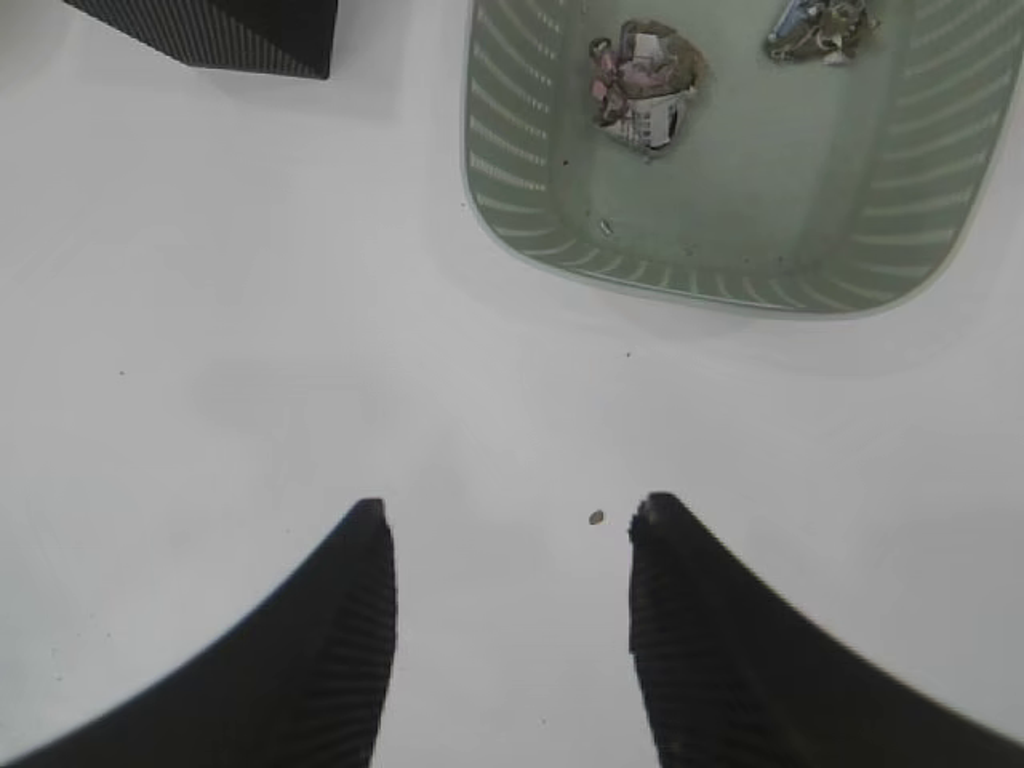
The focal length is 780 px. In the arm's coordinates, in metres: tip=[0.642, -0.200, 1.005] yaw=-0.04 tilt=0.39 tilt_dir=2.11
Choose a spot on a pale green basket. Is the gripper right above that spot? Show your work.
Pale green basket: at (933, 127)
Where the gripper would land: (607, 362)
Offset right in the image ≈ 0.108 m
Offset up in the image ≈ 0.085 m
Image right, in the arm's axes = (cos(yaw), sin(yaw)) = (cos(-0.04), sin(-0.04)) = (0.999, -0.040)
Image up, in the arm's axes = (-sin(yaw), cos(yaw)) = (0.040, 0.999)
Move = offset right · image right + offset up · image up = 0.108 · (0.999, -0.040) + 0.085 · (0.040, 0.999) = (0.111, 0.081) m
Goal = tip + move = (0.642, -0.200) + (0.111, 0.081) = (0.753, -0.119) m
Length of the move = √(0.111² + 0.081²) = 0.137 m
Lined up (within 0.02 m)? 0.137 ≥ 0.02, so no
